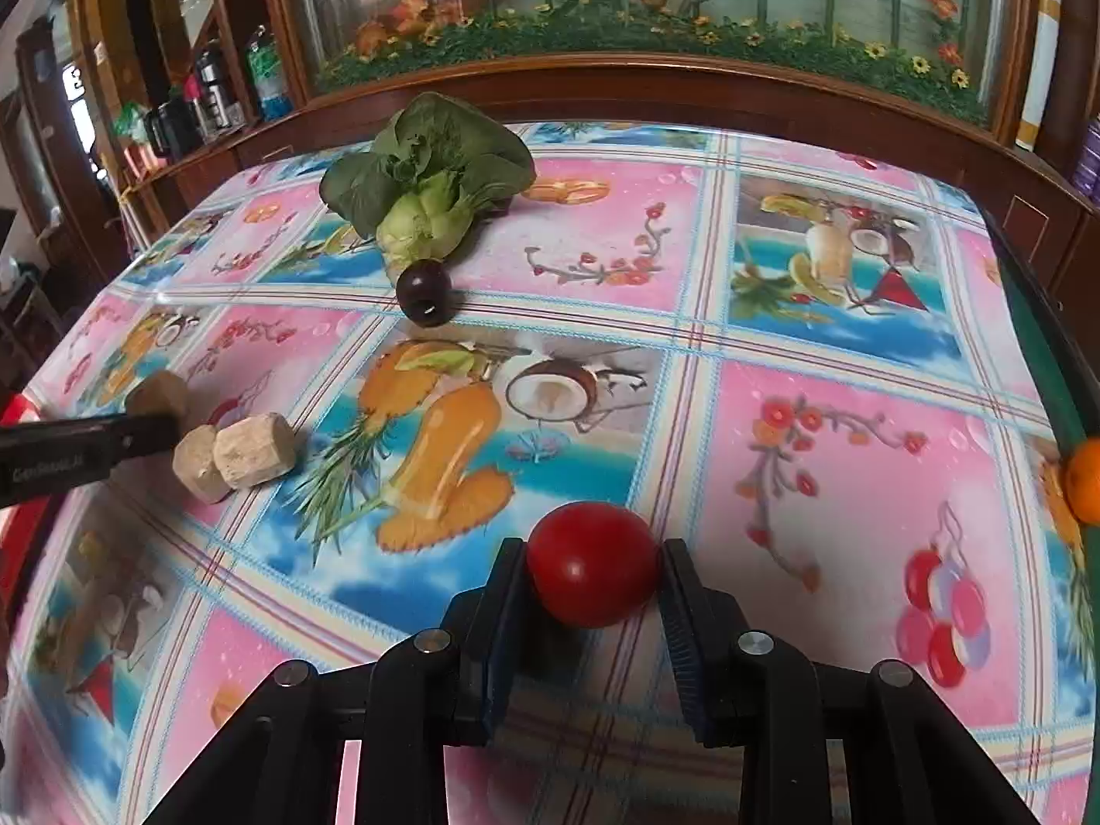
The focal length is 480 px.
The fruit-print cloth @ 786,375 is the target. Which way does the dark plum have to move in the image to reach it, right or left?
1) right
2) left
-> 1
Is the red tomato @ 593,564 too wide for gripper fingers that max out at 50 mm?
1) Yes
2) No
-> 2
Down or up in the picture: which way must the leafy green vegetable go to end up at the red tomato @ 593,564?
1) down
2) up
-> 1
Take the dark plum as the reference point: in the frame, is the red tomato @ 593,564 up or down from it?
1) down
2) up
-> 1
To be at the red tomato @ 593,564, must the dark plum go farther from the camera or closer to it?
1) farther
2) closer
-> 2
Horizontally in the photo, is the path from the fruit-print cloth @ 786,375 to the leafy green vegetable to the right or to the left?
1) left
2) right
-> 1
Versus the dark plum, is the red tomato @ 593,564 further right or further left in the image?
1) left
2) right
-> 2
